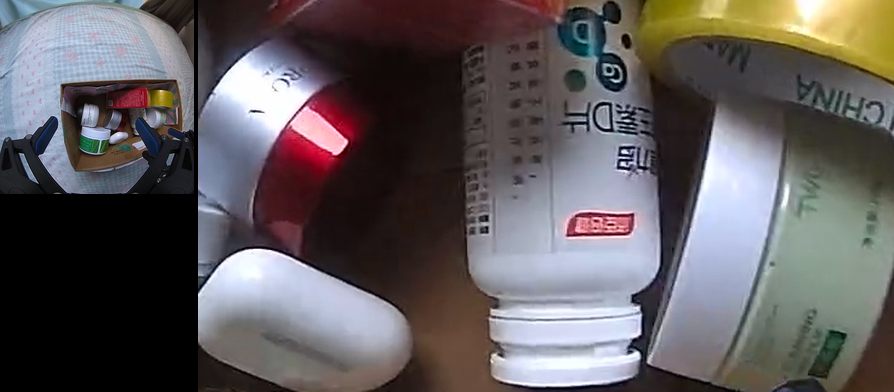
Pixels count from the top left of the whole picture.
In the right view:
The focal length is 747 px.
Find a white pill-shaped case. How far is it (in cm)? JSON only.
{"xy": [307, 323], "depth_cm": 18.1}
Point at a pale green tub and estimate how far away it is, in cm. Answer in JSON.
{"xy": [780, 268], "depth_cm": 12.9}
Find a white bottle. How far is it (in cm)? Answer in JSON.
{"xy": [562, 172], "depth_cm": 16.4}
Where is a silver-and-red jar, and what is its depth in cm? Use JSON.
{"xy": [283, 135], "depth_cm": 17.9}
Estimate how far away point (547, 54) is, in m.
0.167
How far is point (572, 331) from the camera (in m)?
0.165
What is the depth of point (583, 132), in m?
0.164
